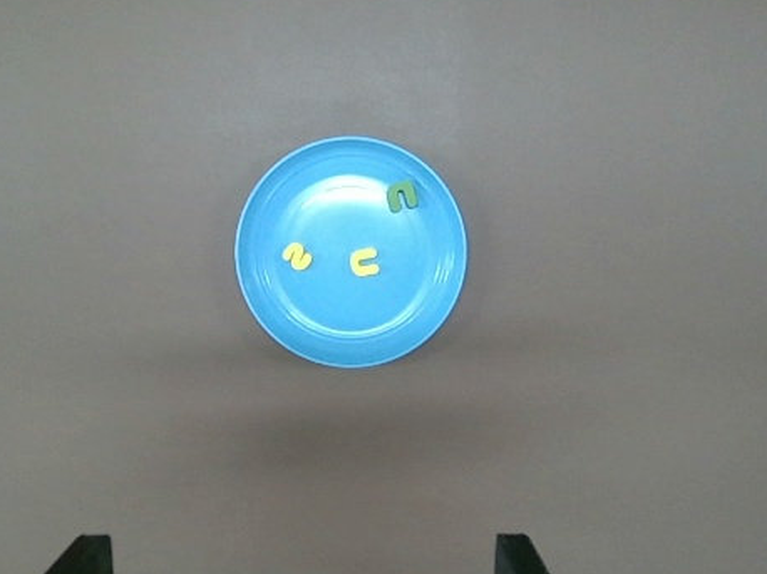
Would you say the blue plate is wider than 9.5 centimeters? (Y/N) Y
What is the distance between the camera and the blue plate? Roughly 57.2 centimeters.
